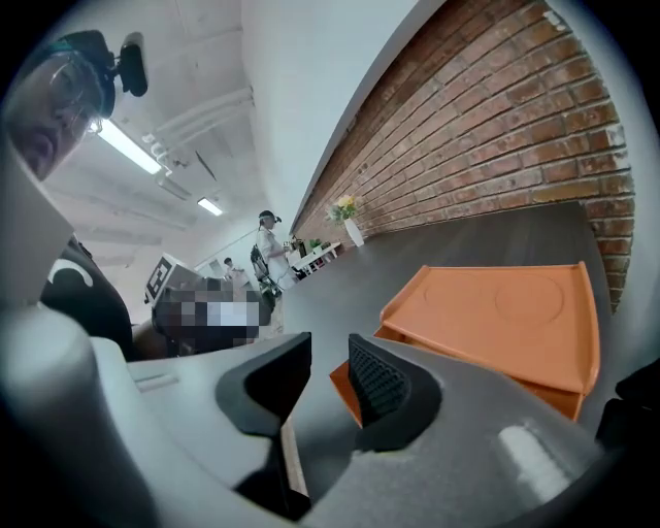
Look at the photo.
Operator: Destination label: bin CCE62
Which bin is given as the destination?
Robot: Bin CCE62
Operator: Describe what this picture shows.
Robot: A gripper with black fingers is held over a dark table with an orange container on it, beside a brick wall, with people in the room behind.
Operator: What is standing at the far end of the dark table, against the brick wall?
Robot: A white vase of flowers
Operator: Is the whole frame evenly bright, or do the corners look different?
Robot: The corners fade to black, while the middle of the frame is well lit.
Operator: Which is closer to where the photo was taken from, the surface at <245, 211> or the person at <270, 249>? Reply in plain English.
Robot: Closer: the person at <270, 249>
